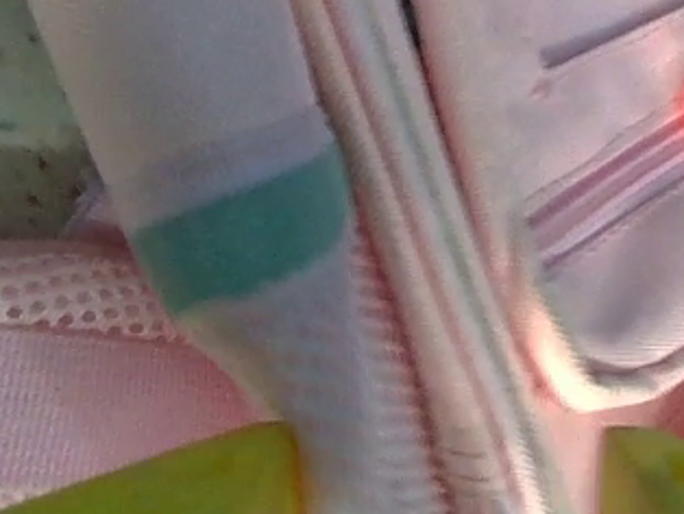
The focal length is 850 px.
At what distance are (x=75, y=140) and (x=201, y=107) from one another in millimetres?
82

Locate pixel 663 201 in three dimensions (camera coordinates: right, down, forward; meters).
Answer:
(0.061, -0.010, 0.155)

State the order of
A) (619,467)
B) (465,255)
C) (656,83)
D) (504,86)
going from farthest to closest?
1. (656,83)
2. (504,86)
3. (465,255)
4. (619,467)

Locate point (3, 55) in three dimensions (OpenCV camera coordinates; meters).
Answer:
(-0.061, -0.037, 0.157)

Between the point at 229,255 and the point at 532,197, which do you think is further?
the point at 532,197

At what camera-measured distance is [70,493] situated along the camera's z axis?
0.079m

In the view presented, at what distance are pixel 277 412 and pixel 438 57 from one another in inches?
2.15

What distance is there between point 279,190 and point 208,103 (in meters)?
0.012

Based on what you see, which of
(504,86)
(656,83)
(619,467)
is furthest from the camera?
(656,83)

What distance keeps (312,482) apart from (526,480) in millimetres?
31

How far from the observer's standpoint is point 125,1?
0.090m

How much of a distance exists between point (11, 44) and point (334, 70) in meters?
0.083

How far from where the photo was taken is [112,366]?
0.399ft

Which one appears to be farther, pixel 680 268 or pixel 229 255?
pixel 680 268

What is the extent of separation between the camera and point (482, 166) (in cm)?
12.5

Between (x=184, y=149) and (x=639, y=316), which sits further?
(x=639, y=316)

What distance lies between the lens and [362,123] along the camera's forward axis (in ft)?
0.337

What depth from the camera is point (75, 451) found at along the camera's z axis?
119 millimetres

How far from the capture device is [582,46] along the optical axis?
14.7 centimetres

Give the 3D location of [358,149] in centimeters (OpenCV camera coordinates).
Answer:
(0.2, -1.3, 10.2)

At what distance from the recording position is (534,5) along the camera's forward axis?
0.140 metres

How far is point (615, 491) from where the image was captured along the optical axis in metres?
0.086
